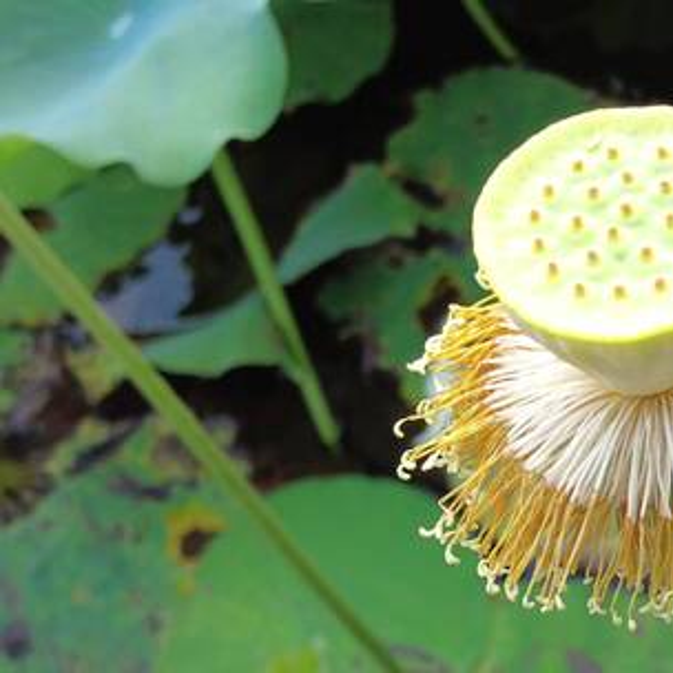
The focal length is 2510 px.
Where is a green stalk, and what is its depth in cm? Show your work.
Location: (275, 297)
Endpoints: (218, 153), (337, 450)
Apparent size = √((337 − 218)² + (450 − 153)²) = 320 px
Real size ≈ 8.8 cm
Depth = focal length × real size / apparent size = 2510 × 8.8 / 320 = 69.0 cm
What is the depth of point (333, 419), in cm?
71.8
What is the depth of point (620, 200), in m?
0.413
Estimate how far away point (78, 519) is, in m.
0.699
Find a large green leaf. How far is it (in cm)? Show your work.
Location: (474, 133)
Endpoints: (408, 178), (552, 76)
Apparent size = √((552 − 408)² + (178 − 76)²) = 176 px
Real size ≈ 5.1 cm
Depth = focal length × real size / apparent size = 2510 × 5.1 / 176 = 72.7 cm
